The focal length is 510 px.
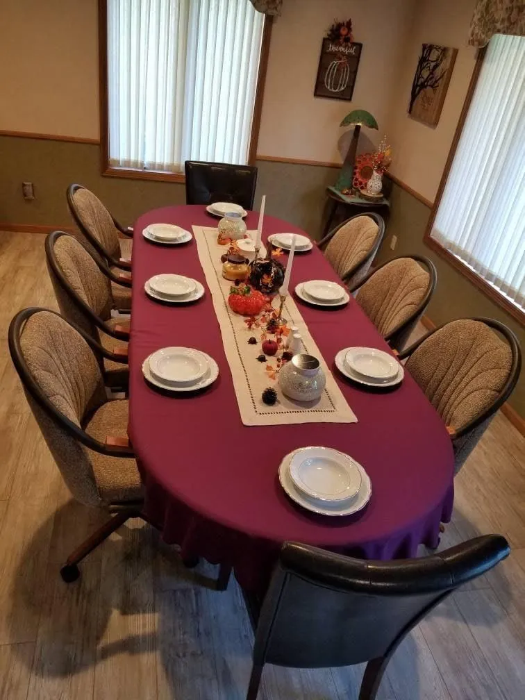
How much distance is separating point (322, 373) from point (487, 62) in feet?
8.82

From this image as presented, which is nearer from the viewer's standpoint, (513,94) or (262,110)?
(513,94)

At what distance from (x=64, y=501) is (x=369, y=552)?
4.38 feet

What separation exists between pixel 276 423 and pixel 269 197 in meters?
3.33

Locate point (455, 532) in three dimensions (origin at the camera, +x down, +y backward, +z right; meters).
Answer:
(0.76, -2.12, 0.81)

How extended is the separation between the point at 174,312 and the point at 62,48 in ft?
9.27

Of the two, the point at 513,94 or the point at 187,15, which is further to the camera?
the point at 187,15

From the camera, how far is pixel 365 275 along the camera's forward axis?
267cm

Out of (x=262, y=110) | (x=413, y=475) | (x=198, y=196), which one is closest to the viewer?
(x=413, y=475)

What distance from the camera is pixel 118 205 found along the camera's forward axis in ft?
13.9

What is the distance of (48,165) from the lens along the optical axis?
398cm

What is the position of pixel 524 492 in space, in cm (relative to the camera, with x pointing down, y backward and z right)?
(67, -238, 123)

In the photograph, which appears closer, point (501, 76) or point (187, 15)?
point (501, 76)

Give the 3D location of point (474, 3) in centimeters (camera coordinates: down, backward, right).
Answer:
(-215, -315, 132)

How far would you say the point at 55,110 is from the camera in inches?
149

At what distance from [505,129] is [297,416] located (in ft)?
8.21

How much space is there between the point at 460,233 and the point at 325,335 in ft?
6.55

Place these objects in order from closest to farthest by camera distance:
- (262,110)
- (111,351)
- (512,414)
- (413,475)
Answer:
(413,475), (111,351), (512,414), (262,110)

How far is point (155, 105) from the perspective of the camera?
390 centimetres

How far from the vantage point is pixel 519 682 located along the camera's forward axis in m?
1.64

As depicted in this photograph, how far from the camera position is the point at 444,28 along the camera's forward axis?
3.49 m

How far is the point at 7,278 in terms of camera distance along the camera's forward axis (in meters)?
3.49

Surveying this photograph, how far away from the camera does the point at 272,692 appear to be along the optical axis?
153 centimetres
